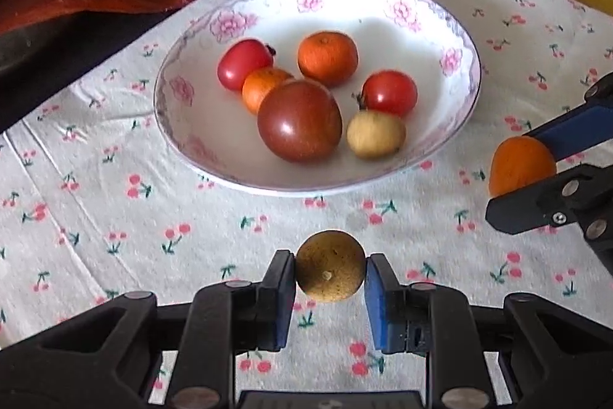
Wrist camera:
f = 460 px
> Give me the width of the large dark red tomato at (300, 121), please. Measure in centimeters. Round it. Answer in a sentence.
The span of the large dark red tomato at (300, 121) from edge to edge is 4 centimeters.
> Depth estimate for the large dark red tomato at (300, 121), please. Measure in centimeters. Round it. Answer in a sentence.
The depth of the large dark red tomato at (300, 121) is 21 centimeters.
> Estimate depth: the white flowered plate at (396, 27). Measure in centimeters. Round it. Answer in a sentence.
From where the picture was taken, the white flowered plate at (396, 27) is about 29 centimeters away.
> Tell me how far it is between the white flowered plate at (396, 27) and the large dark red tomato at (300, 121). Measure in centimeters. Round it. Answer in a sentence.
A straight line from the white flowered plate at (396, 27) to the large dark red tomato at (300, 121) would be 12 centimeters long.
